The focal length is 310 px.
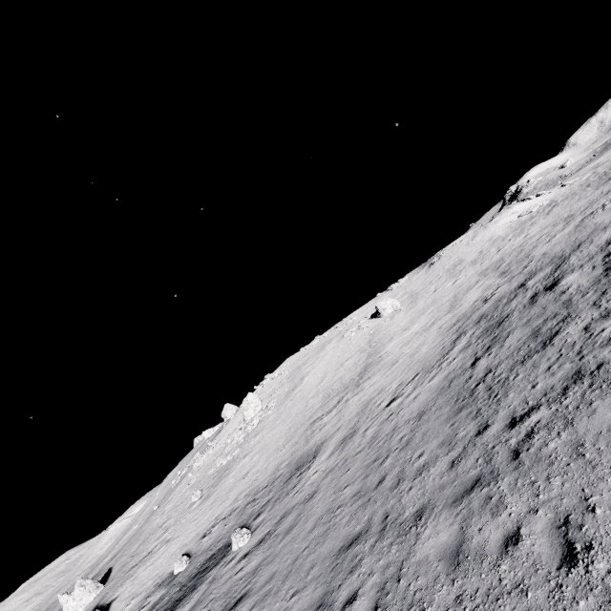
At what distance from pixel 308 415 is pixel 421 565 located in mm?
23458

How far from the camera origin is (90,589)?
2877 centimetres

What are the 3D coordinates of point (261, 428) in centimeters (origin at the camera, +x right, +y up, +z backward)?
(-533, -1473, -3669)

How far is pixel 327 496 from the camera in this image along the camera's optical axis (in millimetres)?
13219

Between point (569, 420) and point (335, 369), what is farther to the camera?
point (335, 369)

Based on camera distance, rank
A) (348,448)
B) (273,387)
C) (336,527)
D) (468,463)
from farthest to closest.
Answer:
(273,387) > (348,448) > (336,527) > (468,463)

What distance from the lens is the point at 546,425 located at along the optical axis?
24.7 ft

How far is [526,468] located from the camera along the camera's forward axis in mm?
6836

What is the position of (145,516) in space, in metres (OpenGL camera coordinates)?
(-28.17, -37.25, -53.81)

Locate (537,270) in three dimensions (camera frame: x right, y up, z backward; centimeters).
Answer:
(1480, 223, -1953)

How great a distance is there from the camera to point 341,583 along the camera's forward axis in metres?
7.96

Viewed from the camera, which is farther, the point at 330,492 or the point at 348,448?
the point at 348,448

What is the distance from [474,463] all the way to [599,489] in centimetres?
317

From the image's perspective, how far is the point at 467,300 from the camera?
25891mm

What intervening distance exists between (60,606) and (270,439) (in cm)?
4753

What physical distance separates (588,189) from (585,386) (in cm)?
3378

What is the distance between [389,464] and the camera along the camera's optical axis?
11.7 metres

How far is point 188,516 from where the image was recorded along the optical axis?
28.8 metres

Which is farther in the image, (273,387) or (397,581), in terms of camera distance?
(273,387)

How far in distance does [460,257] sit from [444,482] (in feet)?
138

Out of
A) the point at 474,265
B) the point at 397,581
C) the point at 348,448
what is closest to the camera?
the point at 397,581

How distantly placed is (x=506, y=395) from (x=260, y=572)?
1124 cm

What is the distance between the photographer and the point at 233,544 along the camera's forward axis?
1581cm
